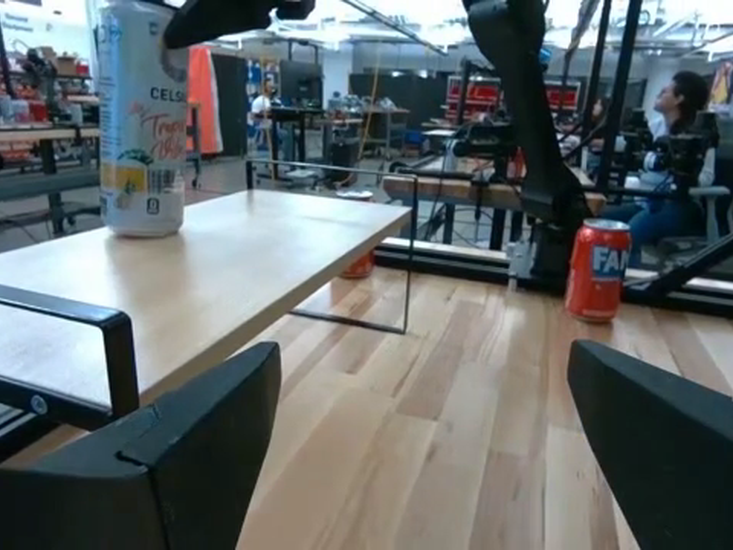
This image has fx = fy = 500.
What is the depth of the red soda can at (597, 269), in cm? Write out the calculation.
Actual size: about 12.8 cm
Opposite edges: (587, 319), (607, 220)
Size in pixels = sqrt((607 - 587)^2 + (319 - 220)^2) = 101 px
Depth = focal length * actual size / size in pixels = 500 * 12.8 / 101 = 63.4 cm
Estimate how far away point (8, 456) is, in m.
0.355
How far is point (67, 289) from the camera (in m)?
0.262
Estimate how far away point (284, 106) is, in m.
4.213
